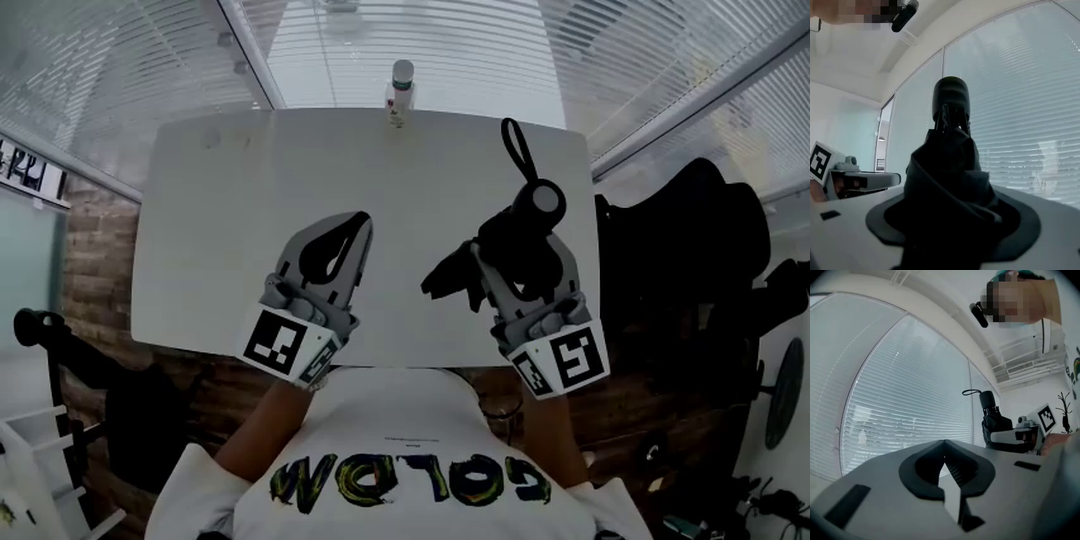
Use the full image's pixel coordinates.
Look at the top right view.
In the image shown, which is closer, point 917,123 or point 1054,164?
point 1054,164

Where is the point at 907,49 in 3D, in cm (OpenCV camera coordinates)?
(-85.2, -179.0, 185.3)

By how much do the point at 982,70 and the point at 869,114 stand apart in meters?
2.34

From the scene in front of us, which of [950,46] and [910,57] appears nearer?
[950,46]

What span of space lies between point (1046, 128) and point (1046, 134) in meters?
0.02

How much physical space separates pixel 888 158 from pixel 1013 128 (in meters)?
1.46

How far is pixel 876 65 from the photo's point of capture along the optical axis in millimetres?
2094

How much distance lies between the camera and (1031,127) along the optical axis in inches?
14.05

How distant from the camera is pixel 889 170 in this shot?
128.1 centimetres

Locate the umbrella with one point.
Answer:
(948, 179)

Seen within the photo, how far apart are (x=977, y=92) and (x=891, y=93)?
172.6 centimetres

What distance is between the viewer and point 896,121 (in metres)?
1.32

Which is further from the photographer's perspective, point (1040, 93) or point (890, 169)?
point (890, 169)

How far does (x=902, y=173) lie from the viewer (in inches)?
39.98

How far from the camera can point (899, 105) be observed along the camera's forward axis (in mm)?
1380

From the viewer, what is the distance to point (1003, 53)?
1.579 ft

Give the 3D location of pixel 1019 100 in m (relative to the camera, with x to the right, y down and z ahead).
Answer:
(0.342, -0.165, 0.407)

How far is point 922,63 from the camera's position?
3.752ft
